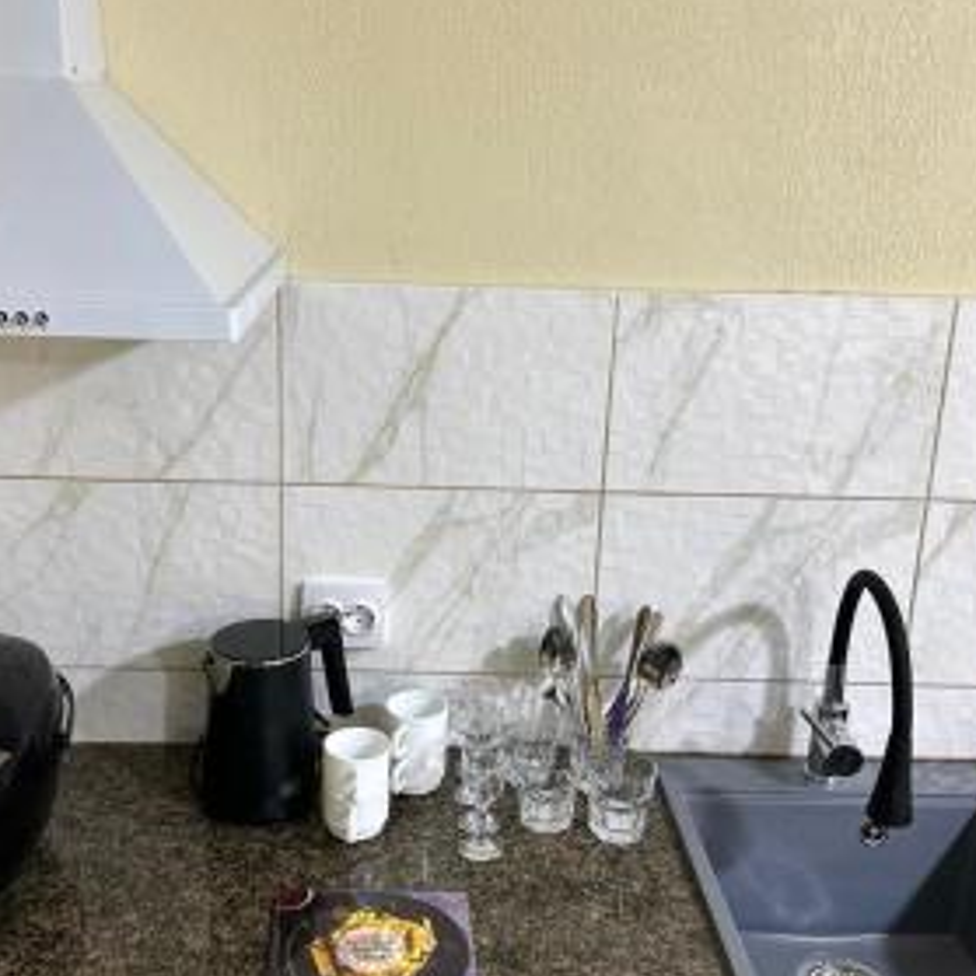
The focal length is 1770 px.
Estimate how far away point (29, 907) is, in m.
1.743
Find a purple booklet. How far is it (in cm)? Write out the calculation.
Location: (372, 963)
Opposite edges: (267, 963), (477, 963)
Size in the image = 477 - 267 = 210 px
True size ≈ 19.8 cm
Depth = focal length × true size / size in the image = 1770 × 19.8 / 210 = 166.9 cm
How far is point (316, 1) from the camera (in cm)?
182.4
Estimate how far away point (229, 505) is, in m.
1.950
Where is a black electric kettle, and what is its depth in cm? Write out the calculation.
Location: (267, 718)
Opposite edges: (243, 820), (292, 624)
Size in the image = √((292 - 243)² + (820 - 624)²) = 202 px
True size ≈ 21.3 cm
Depth = focal length × true size / size in the image = 1770 × 21.3 / 202 = 186.6 cm
